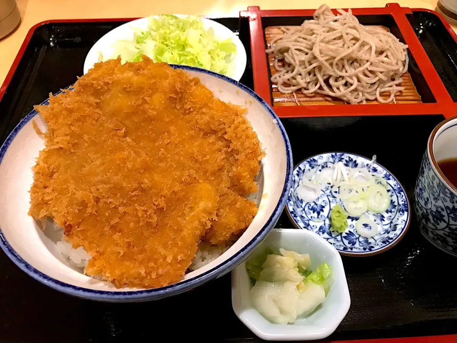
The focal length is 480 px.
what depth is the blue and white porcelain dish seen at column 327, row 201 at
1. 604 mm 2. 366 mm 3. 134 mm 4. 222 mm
2.
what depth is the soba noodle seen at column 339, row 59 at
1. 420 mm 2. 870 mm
1.
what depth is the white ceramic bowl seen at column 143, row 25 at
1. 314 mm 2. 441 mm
2.
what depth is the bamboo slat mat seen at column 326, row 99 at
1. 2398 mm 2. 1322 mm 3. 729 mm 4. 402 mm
4.
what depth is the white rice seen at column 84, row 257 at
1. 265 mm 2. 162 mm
1.
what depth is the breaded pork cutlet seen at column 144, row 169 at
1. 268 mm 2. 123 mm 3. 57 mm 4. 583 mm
1.
